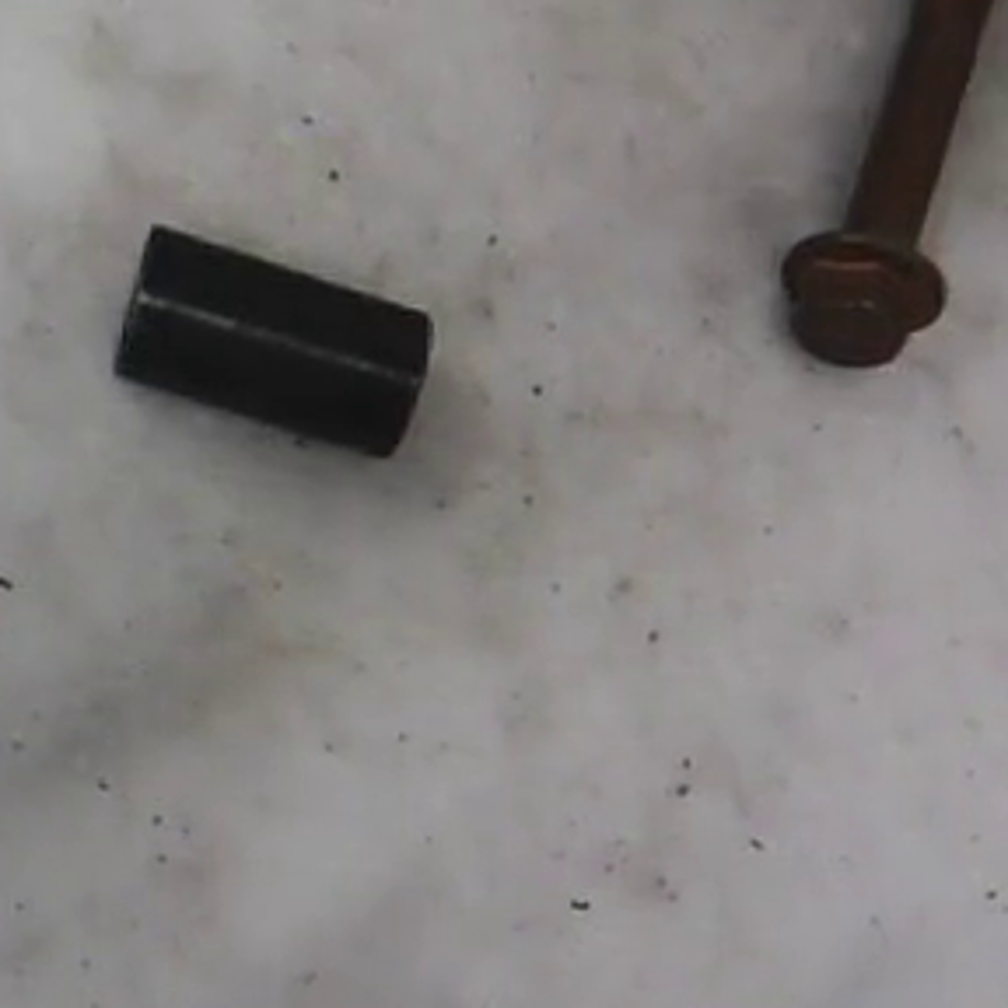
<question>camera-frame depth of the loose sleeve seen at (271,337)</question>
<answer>I'd estimate 192 millimeters.</answer>
